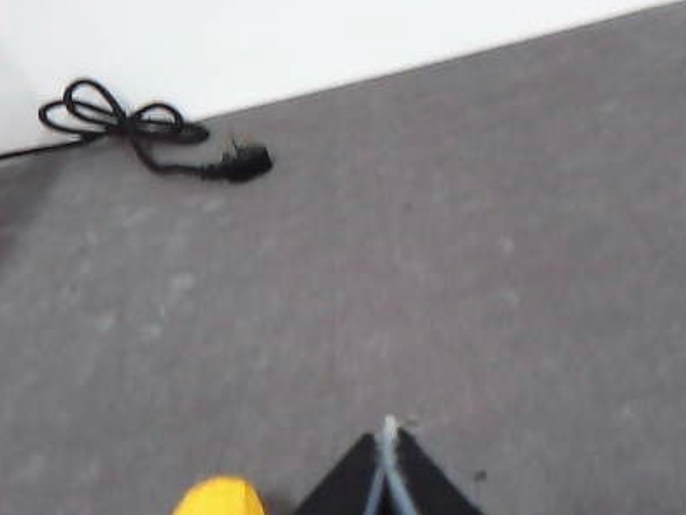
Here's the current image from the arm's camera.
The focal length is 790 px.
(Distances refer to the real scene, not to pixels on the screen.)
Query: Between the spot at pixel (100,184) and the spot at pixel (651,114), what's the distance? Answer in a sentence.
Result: The spot at pixel (651,114) lies at a distance from the spot at pixel (100,184) of about 44.1 centimeters.
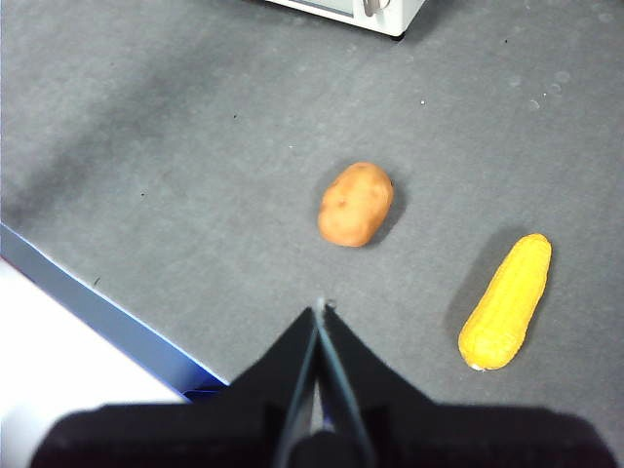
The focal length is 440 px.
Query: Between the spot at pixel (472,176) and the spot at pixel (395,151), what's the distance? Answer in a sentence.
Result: The spot at pixel (395,151) lies at a distance from the spot at pixel (472,176) of about 8.7 centimeters.
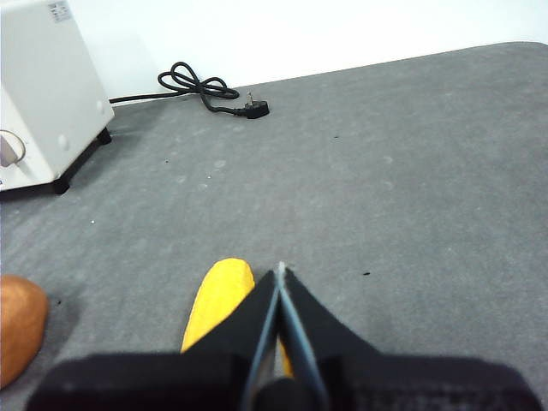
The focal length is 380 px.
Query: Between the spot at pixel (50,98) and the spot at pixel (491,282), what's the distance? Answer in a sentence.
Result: The spot at pixel (491,282) lies at a distance from the spot at pixel (50,98) of about 49.1 centimeters.
